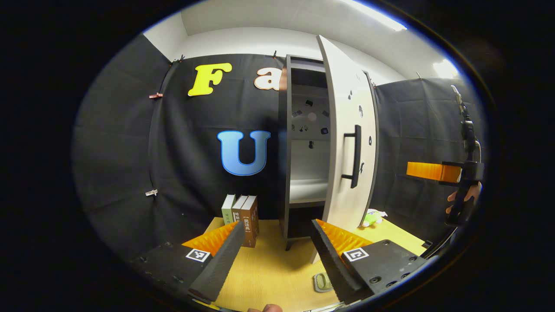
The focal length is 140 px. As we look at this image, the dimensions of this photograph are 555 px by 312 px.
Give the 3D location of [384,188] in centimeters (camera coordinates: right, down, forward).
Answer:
(112.8, 35.5, 109.7)

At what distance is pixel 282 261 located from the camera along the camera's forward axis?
0.449 metres

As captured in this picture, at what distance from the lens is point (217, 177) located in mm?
803

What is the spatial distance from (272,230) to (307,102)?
87.2 centimetres

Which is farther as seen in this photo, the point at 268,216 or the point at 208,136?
the point at 268,216

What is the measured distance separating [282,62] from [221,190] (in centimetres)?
113.9

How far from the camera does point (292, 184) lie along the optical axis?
0.682 m

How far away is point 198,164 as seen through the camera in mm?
744

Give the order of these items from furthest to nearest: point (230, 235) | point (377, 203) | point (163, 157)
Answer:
point (377, 203) → point (163, 157) → point (230, 235)

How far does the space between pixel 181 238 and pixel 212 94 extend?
1192 mm

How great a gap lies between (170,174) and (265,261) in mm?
763

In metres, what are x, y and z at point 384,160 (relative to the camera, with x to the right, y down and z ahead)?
(1.061, 0.018, 1.065)

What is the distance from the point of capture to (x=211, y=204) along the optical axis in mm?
810

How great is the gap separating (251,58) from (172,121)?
75.5cm

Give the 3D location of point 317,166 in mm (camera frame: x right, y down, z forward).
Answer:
(234, 48, 778)

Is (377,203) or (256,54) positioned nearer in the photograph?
(256,54)

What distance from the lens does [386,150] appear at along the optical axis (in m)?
1.056

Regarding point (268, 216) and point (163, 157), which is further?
point (268, 216)

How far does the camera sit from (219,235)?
10.8 centimetres

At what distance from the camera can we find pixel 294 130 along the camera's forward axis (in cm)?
74.1

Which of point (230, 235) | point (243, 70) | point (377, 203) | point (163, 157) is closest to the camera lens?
point (230, 235)

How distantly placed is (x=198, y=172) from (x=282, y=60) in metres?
1.094

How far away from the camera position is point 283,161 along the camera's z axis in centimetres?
51.6
